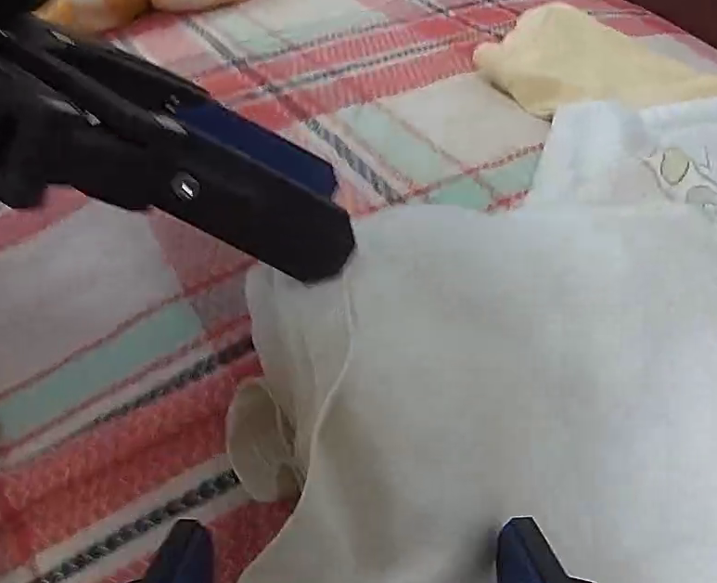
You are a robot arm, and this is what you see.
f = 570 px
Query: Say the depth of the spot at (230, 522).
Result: It's 14.4 centimetres away.
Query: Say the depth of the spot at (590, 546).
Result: It's 12.5 centimetres away.
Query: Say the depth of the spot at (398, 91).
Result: It's 29.7 centimetres away.
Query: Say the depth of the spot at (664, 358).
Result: It's 16.8 centimetres away.
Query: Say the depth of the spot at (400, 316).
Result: It's 14.8 centimetres away.
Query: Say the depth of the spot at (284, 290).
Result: It's 15.0 centimetres away.
